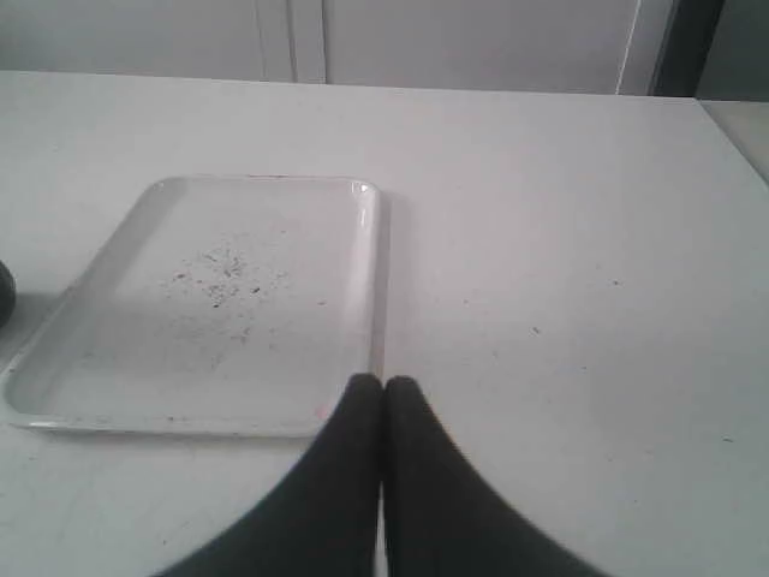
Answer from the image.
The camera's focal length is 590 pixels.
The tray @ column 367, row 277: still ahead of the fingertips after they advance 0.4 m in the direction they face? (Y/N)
N.
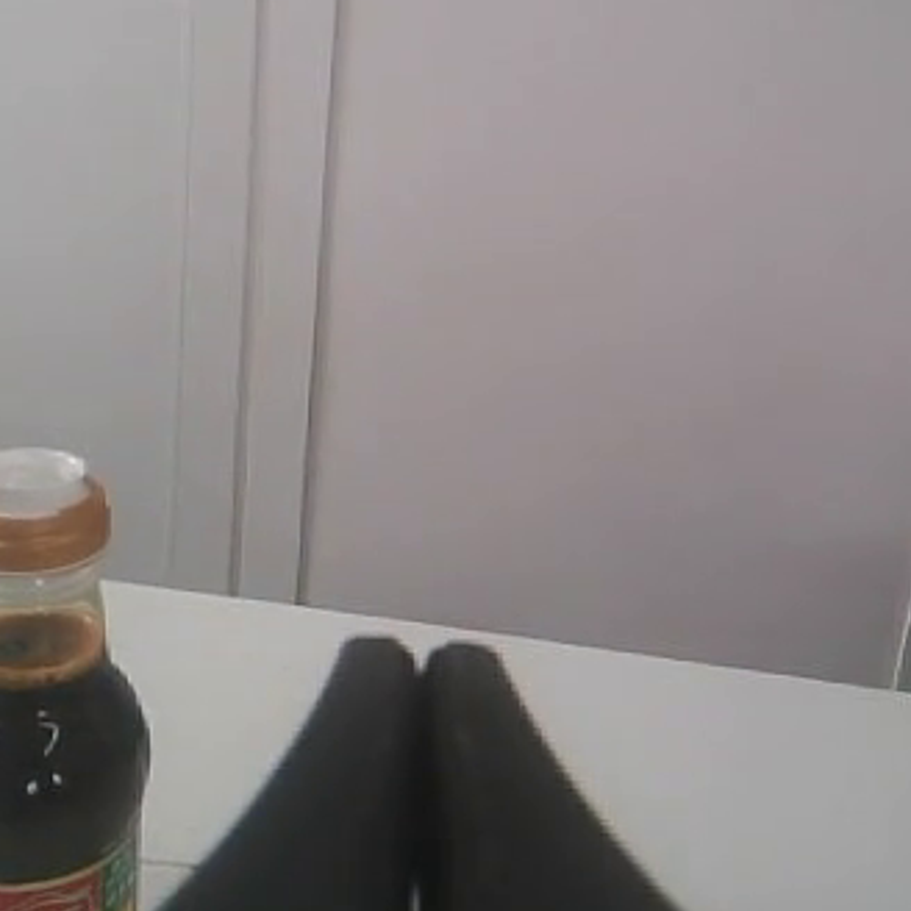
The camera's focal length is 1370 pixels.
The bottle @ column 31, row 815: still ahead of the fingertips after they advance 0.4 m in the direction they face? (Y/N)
N.
